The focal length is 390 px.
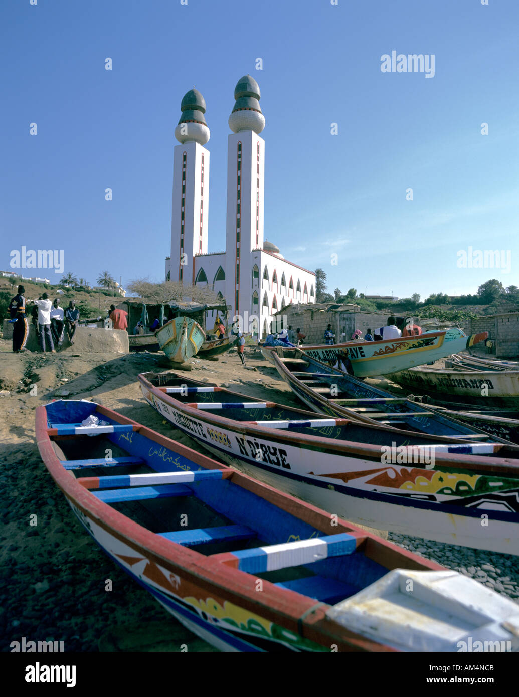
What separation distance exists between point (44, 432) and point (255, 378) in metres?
7.54

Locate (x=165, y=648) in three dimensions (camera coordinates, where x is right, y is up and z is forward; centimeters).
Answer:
(-54, -173, 224)

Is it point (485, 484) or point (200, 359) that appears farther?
point (200, 359)

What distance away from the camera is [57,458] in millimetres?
3590

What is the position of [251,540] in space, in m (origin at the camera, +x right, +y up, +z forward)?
(-0.06, -1.36, 2.75)

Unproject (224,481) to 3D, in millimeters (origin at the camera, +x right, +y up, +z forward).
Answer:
(-284, -1094, 3184)

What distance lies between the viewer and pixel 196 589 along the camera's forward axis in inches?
67.7

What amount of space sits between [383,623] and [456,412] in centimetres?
565

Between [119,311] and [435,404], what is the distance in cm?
962

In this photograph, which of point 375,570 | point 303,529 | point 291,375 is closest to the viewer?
point 375,570

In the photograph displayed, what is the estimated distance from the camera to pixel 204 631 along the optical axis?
1838 mm

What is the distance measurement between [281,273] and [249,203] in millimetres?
8642

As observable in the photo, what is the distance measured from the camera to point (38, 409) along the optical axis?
507 cm

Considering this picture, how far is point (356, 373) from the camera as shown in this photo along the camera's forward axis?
1116cm

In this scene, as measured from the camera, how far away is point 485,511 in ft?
9.09

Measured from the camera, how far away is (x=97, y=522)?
7.66 feet

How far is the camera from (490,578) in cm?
345

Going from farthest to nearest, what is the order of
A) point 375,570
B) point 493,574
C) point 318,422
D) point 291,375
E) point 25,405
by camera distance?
point 291,375
point 25,405
point 318,422
point 493,574
point 375,570

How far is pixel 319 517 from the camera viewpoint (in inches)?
91.0

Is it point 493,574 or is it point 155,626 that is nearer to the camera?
point 155,626

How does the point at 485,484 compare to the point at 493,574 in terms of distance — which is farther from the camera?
the point at 493,574

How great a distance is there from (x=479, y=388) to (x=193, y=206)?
39.3m

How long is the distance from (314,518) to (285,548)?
44cm
